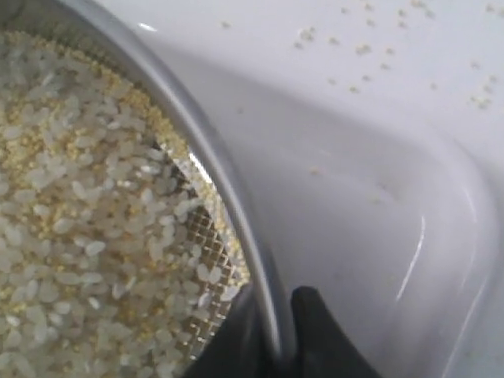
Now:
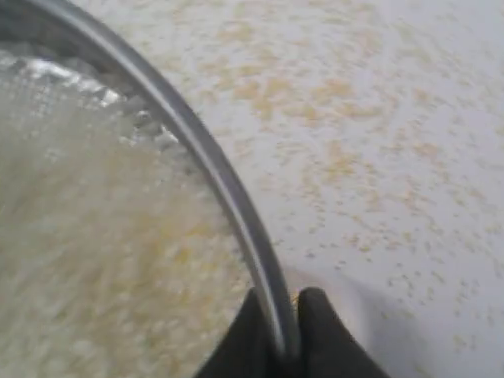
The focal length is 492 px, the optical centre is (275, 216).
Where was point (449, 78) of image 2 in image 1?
out of view
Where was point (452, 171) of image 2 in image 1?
out of view
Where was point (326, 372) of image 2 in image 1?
on the gripper
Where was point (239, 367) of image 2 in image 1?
on the gripper
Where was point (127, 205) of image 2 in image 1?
out of view
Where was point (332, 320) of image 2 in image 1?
on the gripper
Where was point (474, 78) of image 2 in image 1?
out of view
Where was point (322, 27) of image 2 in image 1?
out of view
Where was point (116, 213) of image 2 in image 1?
out of view
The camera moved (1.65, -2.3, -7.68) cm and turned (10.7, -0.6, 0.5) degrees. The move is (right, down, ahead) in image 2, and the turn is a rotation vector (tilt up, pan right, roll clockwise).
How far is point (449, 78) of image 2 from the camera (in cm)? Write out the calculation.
Match in image 1: out of view, so can't triangulate
Estimated depth ≈ 23.5 cm
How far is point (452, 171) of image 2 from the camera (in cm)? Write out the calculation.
Match in image 1: out of view, so can't triangulate
Estimated depth ≈ 22.4 cm
